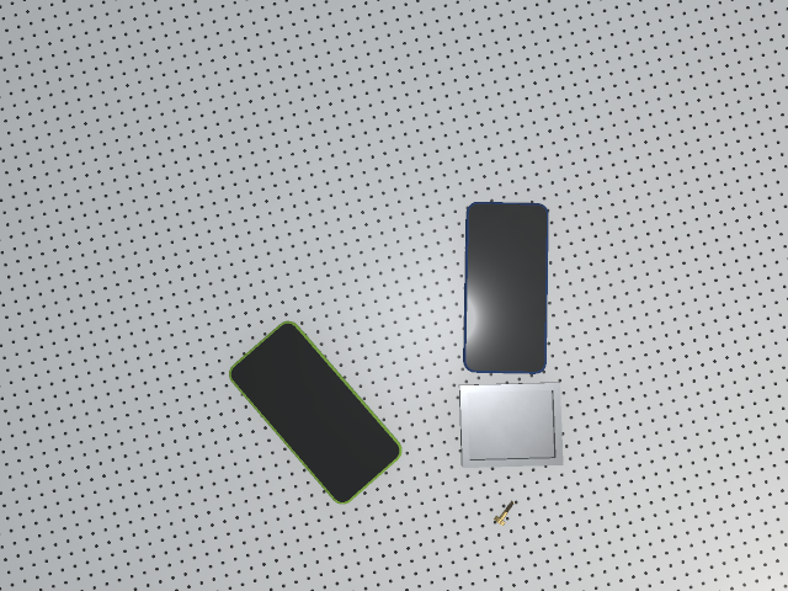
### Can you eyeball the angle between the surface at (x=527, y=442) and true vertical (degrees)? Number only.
90

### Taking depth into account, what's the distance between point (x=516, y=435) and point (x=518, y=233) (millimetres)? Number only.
168

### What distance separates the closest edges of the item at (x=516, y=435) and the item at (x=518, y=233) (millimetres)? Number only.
7

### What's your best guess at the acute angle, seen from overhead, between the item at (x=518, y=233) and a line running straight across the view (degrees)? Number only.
89

